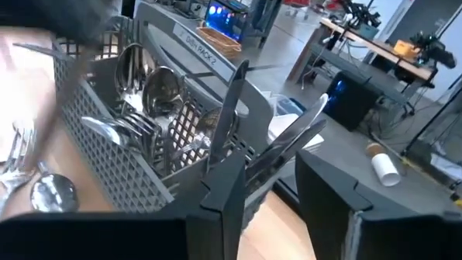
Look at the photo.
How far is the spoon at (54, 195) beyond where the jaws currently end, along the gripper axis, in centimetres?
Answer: 13.7
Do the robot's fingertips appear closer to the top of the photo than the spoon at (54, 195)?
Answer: yes
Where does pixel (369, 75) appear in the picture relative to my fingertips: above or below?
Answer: above
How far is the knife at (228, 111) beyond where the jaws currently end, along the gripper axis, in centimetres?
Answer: 12.6
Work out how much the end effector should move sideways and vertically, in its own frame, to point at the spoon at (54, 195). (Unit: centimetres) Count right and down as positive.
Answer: -22.9, 12.5
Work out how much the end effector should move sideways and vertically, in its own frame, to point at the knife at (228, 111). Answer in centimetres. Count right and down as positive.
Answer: -2.9, 2.0
